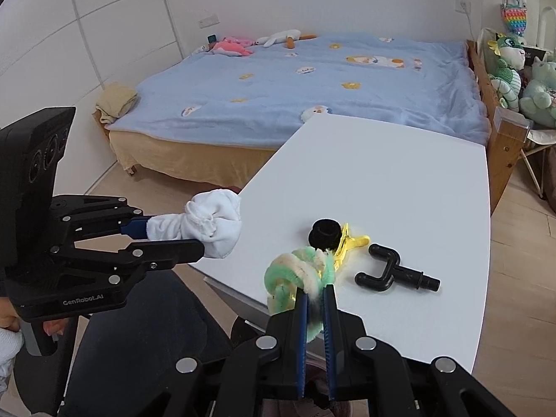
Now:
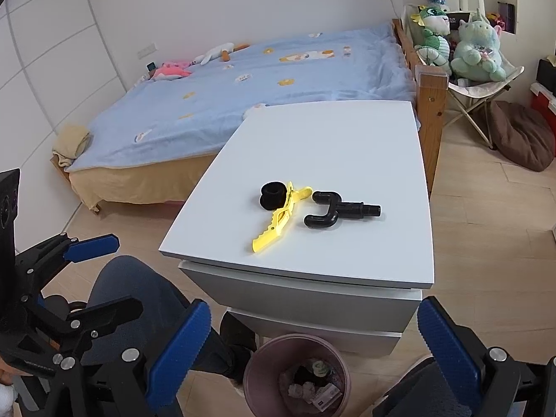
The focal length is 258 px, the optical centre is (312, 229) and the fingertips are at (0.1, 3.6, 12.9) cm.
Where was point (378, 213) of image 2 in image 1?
[436, 288]
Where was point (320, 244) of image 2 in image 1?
[370, 308]
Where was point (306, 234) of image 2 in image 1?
[355, 293]
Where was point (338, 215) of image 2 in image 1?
[393, 280]
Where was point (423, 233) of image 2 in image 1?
[475, 319]
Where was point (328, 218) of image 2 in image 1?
[382, 283]
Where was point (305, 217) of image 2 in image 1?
[357, 273]
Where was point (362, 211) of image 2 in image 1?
[420, 283]
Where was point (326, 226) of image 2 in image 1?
[379, 290]
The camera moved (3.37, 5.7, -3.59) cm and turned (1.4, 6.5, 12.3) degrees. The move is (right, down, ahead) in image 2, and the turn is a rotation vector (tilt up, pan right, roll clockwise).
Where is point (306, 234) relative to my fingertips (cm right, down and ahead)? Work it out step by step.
In image 1: (355, 293)
Lens distortion: small
With the camera's turn undone = (355, 293) rotated by (-1.4, -6.5, -12.3) degrees = (339, 291)
Shift in y = 291 - 234 = 57 px
Pixels from centre = 291 - 229 = 62 px
Depth = (focal length * move down - pixels from centre * move ahead) / shift = (258 * 5.7 - 62 * (-3.59)) / 57 = (1470.6 - (-222.58)) / 57 = 1693.18 / 57 = 29.7 cm
Right of the camera = (x - centre x) * depth / focal length = (306 - 312) * 29.7 / 258 = -0.7 cm
Down from the camera = (y - centre y) * depth / focal length = (234 - 229) * 29.7 / 258 = 0.6 cm
From the fingertips = (right, down, depth) - fingertips = (-0.7, 0.6, 29.7) - (0.1, 3.6, 12.9) = (-0.8, -3.0, 16.8) cm
Between the fingers? no
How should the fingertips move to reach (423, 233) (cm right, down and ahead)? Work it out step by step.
In image 1: (475, 319)
Lens distortion: too large to triangulate
Depth by eye: about 25.9 cm
Right of the camera: about 12.0 cm
Down from the camera: about 0.4 cm
From the fingertips = (right, down, depth) - fingertips = (12.0, 0.4, 25.9) - (0.1, 3.6, 12.9) = (11.9, -3.2, 13.0) cm
Between the fingers? no
